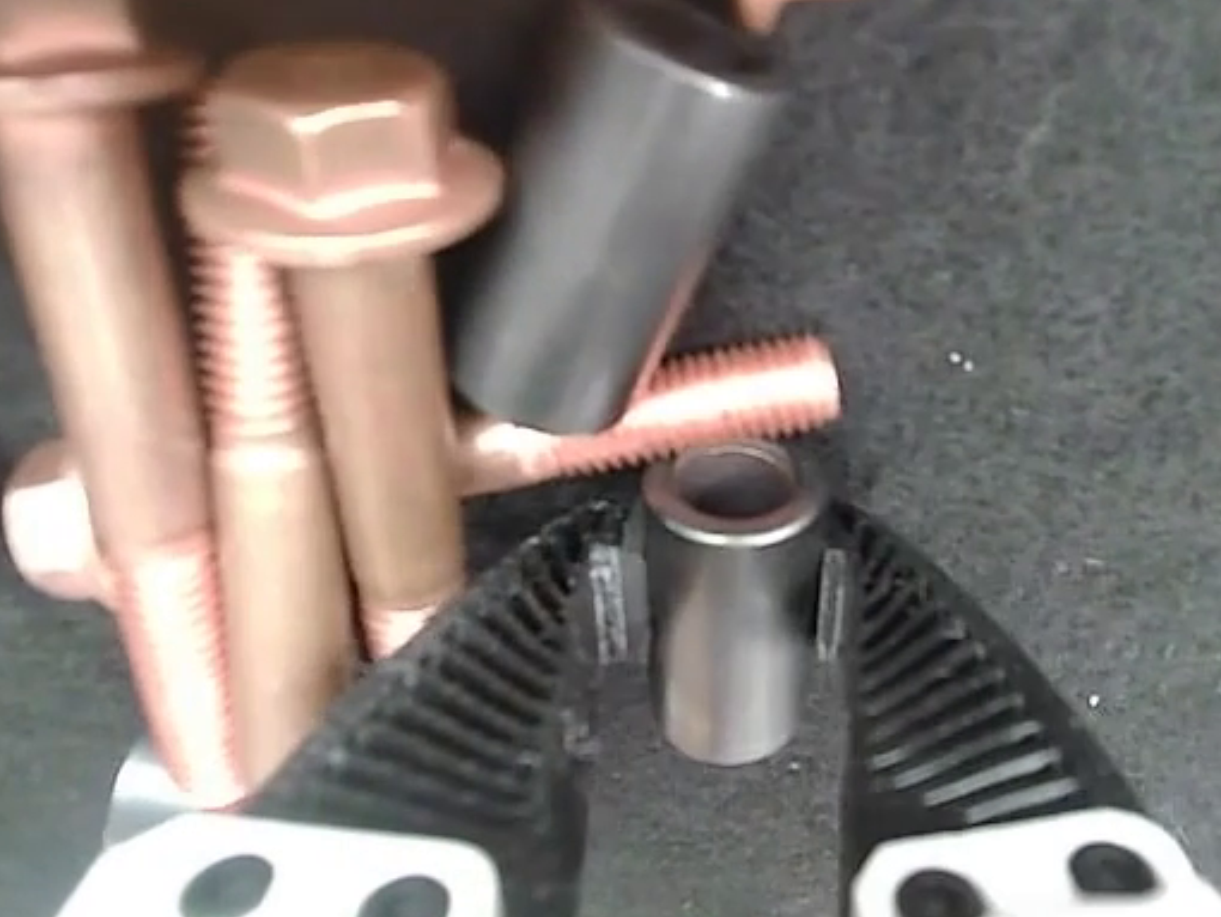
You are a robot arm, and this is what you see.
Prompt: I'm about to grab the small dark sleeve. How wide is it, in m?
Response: 0.019

